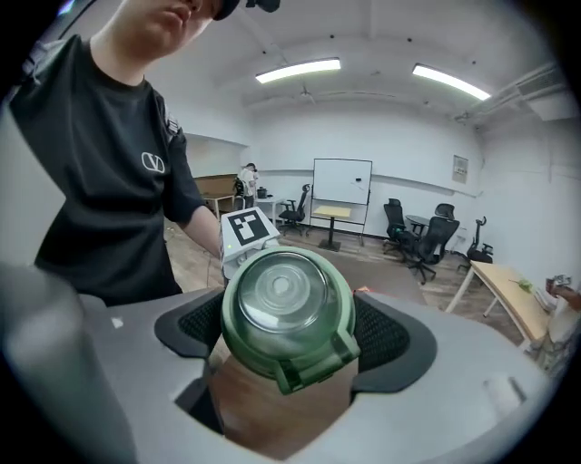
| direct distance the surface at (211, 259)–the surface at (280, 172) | 2.7 metres |
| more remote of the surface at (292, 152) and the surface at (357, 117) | the surface at (292, 152) |
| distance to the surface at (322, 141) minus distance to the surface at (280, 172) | -0.7 metres |
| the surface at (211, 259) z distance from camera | 2.2 metres |
